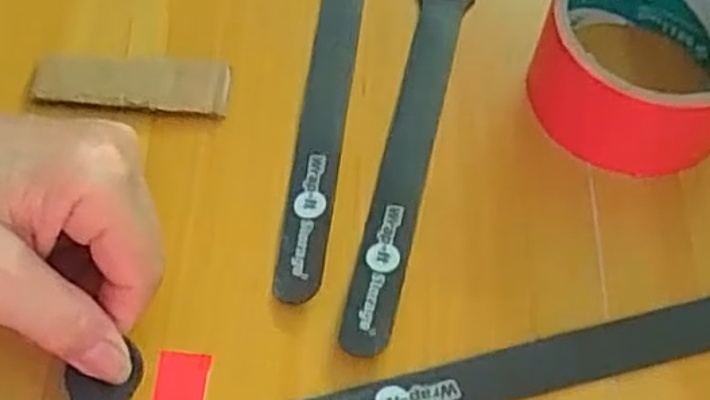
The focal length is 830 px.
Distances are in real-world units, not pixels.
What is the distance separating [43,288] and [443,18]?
0.224 metres

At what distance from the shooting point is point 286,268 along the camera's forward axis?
321mm

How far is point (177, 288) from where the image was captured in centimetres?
31.9

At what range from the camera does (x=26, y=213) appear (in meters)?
0.251

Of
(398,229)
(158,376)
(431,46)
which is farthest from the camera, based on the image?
(431,46)

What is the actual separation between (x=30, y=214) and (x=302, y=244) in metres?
0.111

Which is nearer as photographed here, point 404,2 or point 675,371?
point 675,371

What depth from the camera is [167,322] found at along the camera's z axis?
1.014ft

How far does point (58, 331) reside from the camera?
26.2cm

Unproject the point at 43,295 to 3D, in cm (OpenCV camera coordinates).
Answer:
(-9.8, 3.0, 25.8)

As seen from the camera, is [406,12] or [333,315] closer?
[333,315]

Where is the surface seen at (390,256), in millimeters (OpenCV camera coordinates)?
(13, 22, 327)

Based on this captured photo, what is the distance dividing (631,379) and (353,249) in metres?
0.110

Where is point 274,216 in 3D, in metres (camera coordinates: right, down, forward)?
(-0.033, 0.007, 0.339)

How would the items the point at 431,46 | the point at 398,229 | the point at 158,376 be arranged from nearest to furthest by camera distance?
1. the point at 158,376
2. the point at 398,229
3. the point at 431,46

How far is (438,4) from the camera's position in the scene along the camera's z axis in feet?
1.305

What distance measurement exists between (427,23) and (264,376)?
0.611 ft

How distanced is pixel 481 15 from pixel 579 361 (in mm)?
179

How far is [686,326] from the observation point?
317mm

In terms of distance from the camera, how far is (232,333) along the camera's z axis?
307 mm

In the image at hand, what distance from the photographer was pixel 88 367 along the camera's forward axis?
0.918 ft

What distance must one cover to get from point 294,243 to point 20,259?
0.109m
